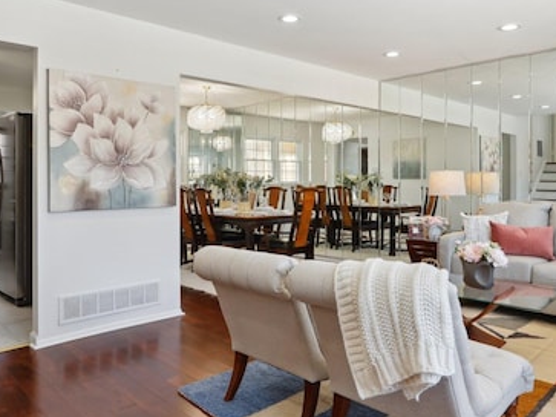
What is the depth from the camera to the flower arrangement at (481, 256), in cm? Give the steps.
Edge pixels: (456, 250), (508, 260)
True span across the view ≈ 32.1 cm
Apparent span = √((508 − 456)² + (260 − 250)²) = 53 px
Focal length ≈ 470 px
Depth = focal length × true span ÷ apparent span = 470 × 32.1 ÷ 53 = 284.7 cm
